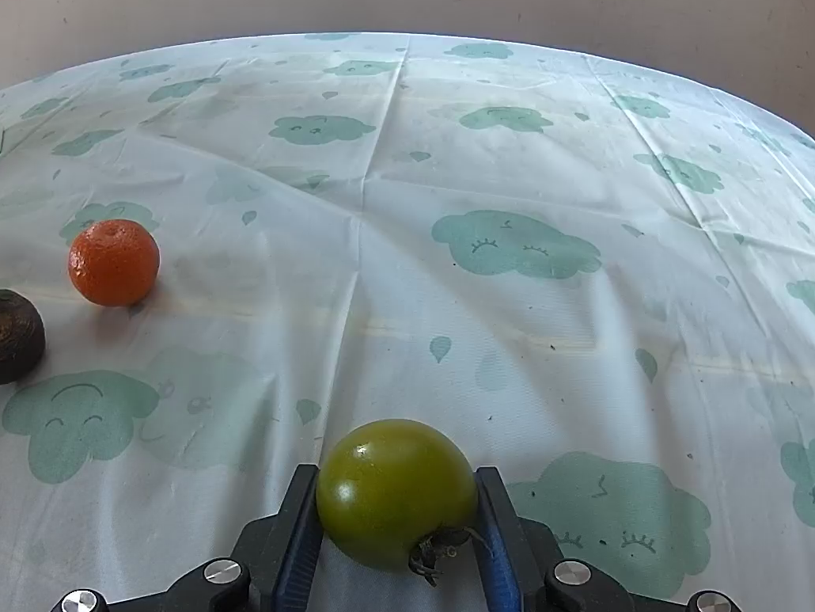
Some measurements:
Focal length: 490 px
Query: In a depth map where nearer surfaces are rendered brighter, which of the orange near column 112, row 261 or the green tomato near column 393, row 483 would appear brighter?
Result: The green tomato
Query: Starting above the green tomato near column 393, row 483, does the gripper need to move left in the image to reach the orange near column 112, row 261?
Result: Yes
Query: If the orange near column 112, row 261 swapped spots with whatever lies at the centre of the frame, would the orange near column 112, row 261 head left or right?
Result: Right
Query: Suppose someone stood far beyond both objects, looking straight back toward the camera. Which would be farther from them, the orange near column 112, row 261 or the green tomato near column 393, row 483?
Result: The green tomato
